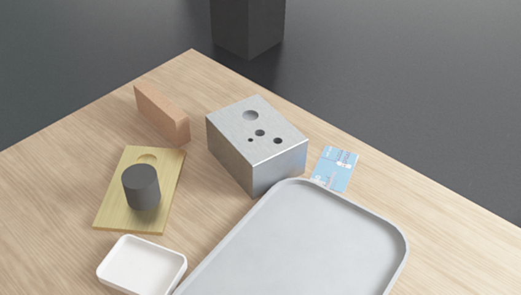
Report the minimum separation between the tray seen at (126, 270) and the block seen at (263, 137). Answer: 132 mm
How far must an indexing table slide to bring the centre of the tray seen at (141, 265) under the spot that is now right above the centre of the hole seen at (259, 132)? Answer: 232 mm
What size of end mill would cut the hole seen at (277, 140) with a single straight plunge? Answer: 14 mm
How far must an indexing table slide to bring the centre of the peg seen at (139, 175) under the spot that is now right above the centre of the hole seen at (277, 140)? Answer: 194 mm
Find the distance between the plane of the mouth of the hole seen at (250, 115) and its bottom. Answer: 7 mm
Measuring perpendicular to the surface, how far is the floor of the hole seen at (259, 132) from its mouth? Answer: 9 mm
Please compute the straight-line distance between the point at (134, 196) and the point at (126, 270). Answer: 97 mm
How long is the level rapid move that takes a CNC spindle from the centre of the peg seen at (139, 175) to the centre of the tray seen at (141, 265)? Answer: 114 mm
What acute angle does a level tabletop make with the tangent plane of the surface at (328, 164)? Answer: 0°
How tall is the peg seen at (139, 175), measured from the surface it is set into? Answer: 45 mm
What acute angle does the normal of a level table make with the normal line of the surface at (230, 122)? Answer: 0°
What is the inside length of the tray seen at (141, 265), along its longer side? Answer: 92 mm
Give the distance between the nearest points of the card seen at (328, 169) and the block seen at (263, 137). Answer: 11 mm
